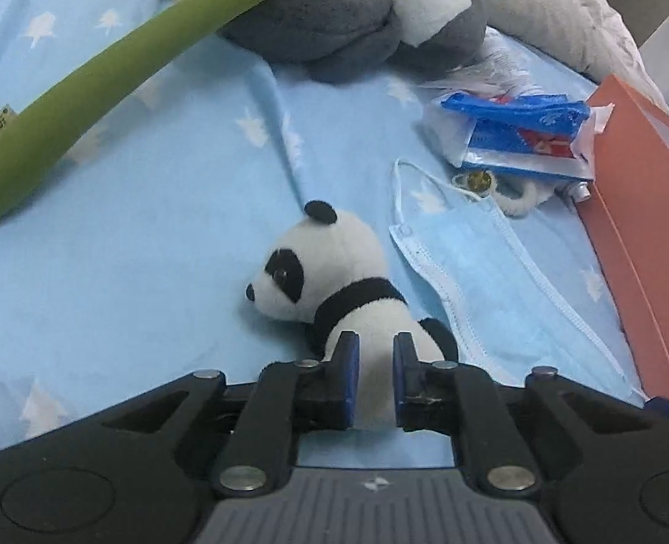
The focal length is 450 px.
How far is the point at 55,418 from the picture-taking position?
15.3cm

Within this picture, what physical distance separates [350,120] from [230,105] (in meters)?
0.094

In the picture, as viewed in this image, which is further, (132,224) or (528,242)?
(528,242)

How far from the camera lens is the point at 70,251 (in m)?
0.194

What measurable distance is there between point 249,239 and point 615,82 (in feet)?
1.344

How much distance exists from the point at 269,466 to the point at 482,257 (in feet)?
0.854

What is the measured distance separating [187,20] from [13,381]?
0.207 metres

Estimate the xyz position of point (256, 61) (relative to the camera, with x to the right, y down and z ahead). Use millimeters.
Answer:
(-60, -151, 304)

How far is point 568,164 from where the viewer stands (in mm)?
362

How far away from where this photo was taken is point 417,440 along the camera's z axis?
0.214 m

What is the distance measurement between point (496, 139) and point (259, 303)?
10.79 inches

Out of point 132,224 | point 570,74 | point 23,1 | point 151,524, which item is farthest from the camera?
point 570,74

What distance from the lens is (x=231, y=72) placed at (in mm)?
304

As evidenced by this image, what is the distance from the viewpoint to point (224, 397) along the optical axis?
96 mm

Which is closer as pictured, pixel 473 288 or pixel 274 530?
pixel 274 530

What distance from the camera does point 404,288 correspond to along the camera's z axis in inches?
10.44

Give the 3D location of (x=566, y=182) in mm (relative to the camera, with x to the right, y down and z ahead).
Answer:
(221, -84, 390)

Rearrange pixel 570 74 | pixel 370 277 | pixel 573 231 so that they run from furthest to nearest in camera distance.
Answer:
1. pixel 570 74
2. pixel 573 231
3. pixel 370 277

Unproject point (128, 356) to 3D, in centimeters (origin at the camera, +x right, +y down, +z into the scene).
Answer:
(-9.0, 3.8, 18.3)

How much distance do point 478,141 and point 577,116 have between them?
3.52 inches

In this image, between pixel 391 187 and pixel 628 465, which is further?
pixel 391 187

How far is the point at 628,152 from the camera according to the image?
36.1cm

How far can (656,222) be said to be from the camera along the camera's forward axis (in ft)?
1.060
